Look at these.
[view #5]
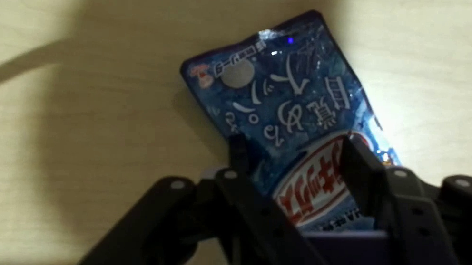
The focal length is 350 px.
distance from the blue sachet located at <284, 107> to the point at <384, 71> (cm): 7.0
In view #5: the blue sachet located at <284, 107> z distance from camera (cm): 16.3
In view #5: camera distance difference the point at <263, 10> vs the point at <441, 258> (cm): 11.9
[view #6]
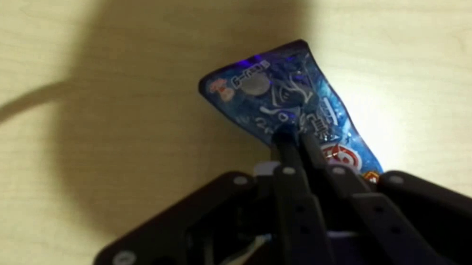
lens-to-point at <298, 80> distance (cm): 16.9
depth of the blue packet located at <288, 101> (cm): 16.6
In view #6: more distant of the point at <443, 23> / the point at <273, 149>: point at <443, 23>
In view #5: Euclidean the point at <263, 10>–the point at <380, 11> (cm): 6.8
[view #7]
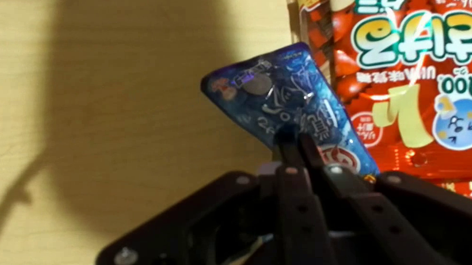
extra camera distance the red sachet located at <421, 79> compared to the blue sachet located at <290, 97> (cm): 5.4
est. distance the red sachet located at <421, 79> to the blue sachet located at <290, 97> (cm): 10.6
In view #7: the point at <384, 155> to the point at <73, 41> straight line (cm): 24.8
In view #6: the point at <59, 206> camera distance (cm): 20.7
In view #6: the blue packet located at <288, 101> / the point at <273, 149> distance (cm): 2.6
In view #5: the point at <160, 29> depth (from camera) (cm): 19.2
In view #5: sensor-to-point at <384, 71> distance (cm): 19.3
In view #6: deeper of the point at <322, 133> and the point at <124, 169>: point at <124, 169>
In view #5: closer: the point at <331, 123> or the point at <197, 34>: point at <331, 123>
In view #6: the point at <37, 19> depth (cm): 23.4
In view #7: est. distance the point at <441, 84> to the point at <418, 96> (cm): 1.7
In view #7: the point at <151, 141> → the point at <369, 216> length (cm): 19.1
